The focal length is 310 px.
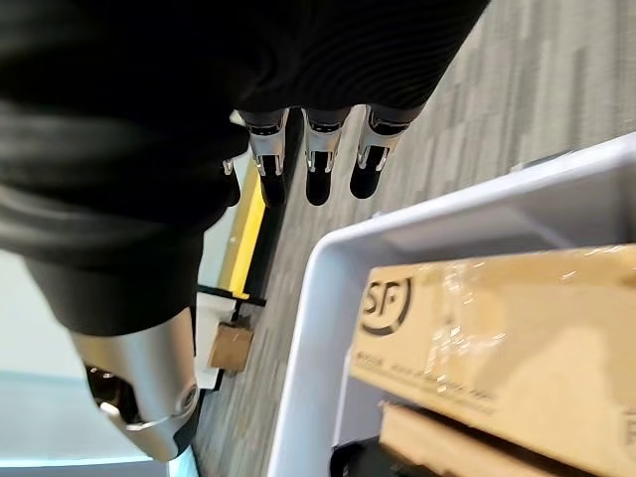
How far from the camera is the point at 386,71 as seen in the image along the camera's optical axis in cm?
7.9

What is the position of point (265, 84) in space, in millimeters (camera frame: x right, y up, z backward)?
(-8, 35, -65)

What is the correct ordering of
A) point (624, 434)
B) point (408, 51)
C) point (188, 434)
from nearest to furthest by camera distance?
point (408, 51), point (188, 434), point (624, 434)

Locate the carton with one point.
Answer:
[517,339]

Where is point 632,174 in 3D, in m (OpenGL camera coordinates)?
(0.174, 0.042, -0.163)

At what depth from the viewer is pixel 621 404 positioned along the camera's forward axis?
0.153 metres

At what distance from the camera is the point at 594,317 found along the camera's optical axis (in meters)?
0.173

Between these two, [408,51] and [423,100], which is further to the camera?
[423,100]

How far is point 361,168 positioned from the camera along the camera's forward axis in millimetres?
170

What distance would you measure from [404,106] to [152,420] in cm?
12.2

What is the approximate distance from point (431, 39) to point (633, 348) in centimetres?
18.8

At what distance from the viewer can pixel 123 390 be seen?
7.9cm

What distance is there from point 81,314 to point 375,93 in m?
0.090

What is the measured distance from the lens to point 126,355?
7.2 cm

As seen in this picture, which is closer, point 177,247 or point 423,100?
point 177,247

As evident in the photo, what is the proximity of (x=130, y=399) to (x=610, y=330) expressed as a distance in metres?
0.225

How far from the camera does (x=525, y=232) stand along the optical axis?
0.753 ft

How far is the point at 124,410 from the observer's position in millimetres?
82
